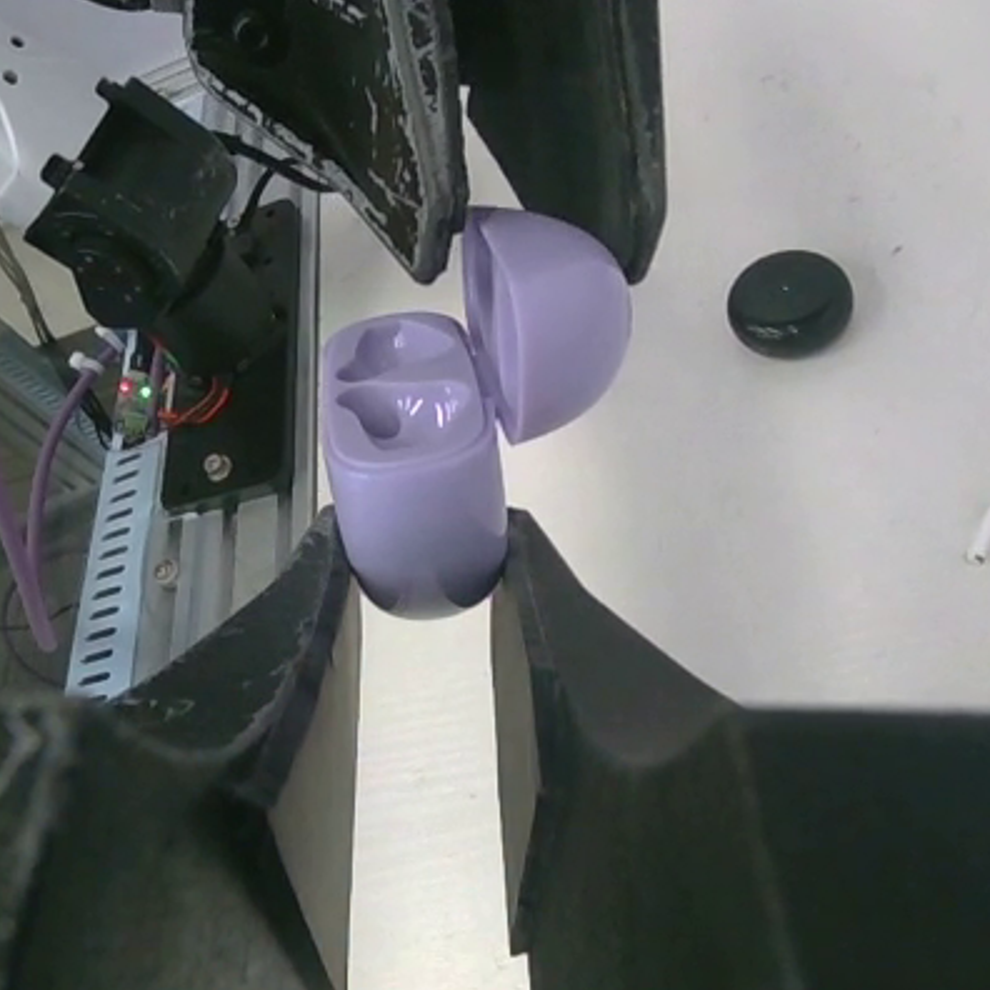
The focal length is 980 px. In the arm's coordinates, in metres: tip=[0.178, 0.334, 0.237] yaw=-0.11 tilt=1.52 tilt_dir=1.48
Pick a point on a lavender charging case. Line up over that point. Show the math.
Lavender charging case: pixel (423, 393)
Where the gripper would land: (432, 529)
Offset right in the image ~ 0.015 m
Offset up in the image ~ -0.004 m
Image right, in the arm's axes = (cos(yaw), sin(yaw)) = (cos(-0.11), sin(-0.11)) = (0.994, -0.110)
Image up, in the arm's axes = (-sin(yaw), cos(yaw)) = (0.110, 0.994)
Move = offset right * image right + offset up * image up = 0.015 * (0.994, -0.110) + (-0.004) * (0.110, 0.994) = (0.014, -0.006) m
Target = tip + move = (0.178, 0.334) + (0.014, -0.006) = (0.192, 0.328) m
Distance to move = sqrt(0.014**2 + (-0.006)**2) = 0.015 m
Lined up to begin with (within 0.02 m)? 0.015 < 0.02, so yes
